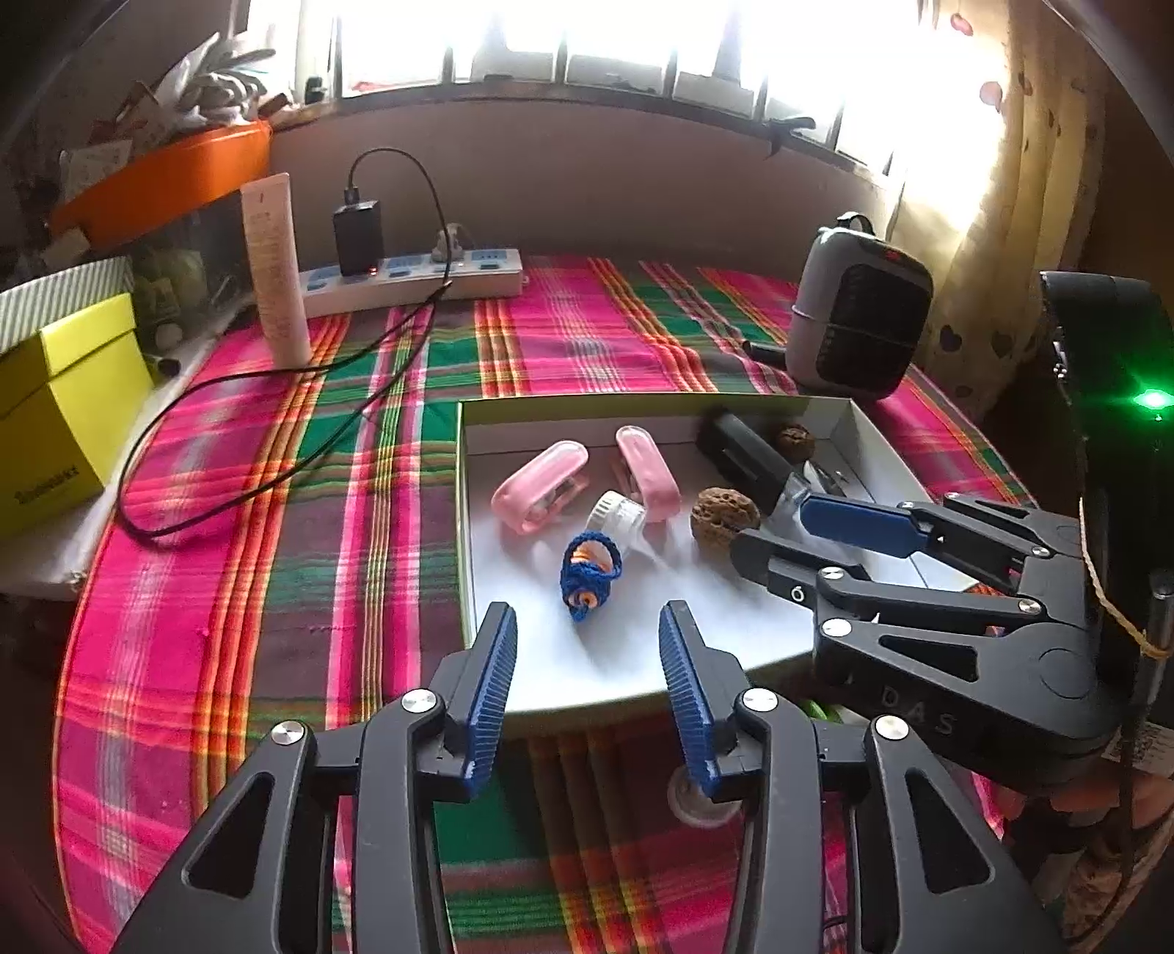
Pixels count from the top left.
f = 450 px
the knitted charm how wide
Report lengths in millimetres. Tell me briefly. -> Around 21 mm across.
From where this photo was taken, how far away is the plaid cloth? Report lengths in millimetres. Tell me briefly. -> About 186 mm.
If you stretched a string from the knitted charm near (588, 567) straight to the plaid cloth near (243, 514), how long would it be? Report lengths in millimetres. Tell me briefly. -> Around 182 mm.
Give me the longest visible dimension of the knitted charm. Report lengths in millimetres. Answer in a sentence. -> It comes to about 32 mm.
